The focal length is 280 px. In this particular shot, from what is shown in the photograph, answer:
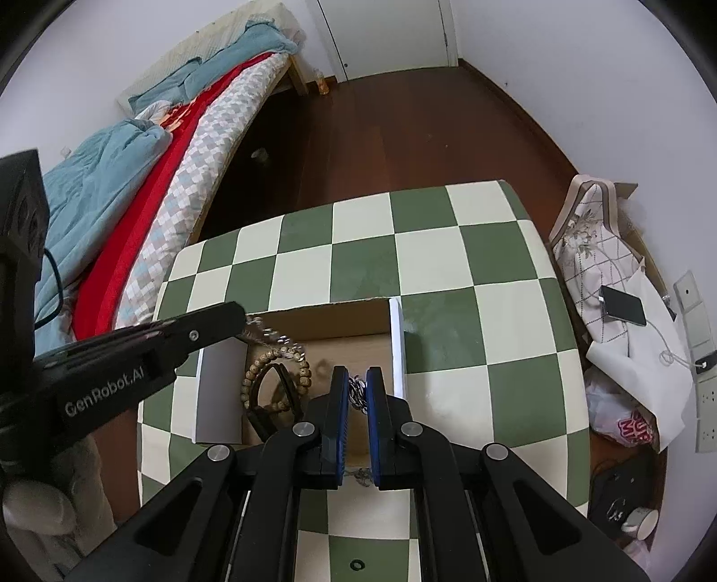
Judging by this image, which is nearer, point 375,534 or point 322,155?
point 375,534

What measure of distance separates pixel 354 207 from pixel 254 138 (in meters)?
1.590

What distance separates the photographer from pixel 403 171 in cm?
98.6

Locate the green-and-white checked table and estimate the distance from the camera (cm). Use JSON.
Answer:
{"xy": [448, 250], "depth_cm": 28.8}

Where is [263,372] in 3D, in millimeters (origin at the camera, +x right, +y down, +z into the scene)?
(-90, 66, 250)

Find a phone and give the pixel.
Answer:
(623, 305)

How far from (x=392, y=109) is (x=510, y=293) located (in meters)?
1.452

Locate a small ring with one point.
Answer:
[357,565]

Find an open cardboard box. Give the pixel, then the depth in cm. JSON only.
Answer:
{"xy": [398, 340], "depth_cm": 18.8}

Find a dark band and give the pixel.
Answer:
(265, 416)

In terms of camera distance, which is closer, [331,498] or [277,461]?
[277,461]

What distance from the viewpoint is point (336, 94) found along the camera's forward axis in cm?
149.7

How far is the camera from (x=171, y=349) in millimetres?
84

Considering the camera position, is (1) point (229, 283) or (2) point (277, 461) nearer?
(2) point (277, 461)

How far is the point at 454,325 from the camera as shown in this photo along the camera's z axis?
25.4 cm

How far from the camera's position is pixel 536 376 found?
21.2 cm

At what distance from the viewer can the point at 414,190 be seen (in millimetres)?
337

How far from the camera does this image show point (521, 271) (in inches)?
10.10

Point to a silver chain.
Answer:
(268, 336)

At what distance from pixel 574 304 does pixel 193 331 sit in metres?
0.701

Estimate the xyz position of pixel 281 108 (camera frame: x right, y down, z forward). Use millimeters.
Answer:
(-556, -1452, 1607)

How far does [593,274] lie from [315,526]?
0.671 metres

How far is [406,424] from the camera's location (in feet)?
0.257
